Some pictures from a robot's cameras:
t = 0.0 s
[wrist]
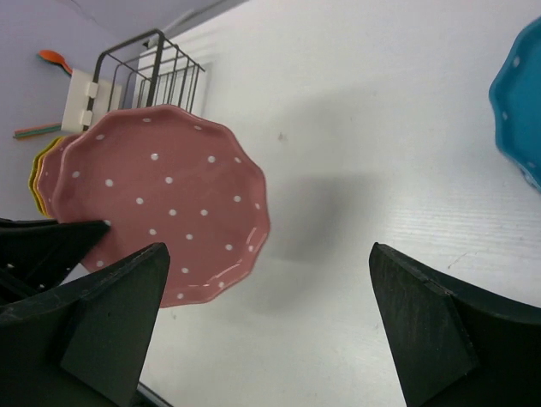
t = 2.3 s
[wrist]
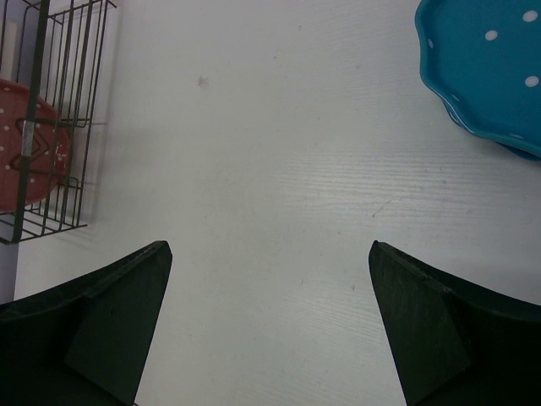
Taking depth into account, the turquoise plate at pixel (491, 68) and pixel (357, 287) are 19.8 centimetres apart.
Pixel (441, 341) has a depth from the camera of 8.4 centimetres.
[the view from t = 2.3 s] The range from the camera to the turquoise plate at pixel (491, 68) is 22.6 centimetres.
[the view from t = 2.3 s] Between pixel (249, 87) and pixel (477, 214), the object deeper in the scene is pixel (249, 87).
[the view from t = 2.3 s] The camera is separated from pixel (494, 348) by 6.4 centimetres.
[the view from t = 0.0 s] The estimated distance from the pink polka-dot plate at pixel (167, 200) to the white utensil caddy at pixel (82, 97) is 50.2 centimetres.
